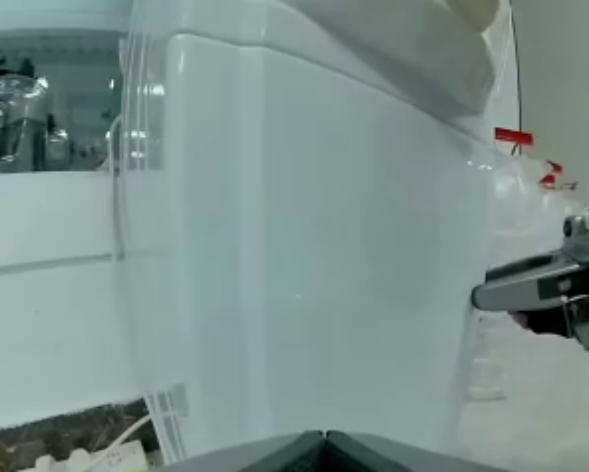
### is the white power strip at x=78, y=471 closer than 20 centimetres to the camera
No.

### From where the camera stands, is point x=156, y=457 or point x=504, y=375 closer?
point x=156, y=457

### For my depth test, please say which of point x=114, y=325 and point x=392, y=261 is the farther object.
point x=114, y=325

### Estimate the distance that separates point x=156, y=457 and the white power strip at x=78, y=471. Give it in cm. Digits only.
10.2

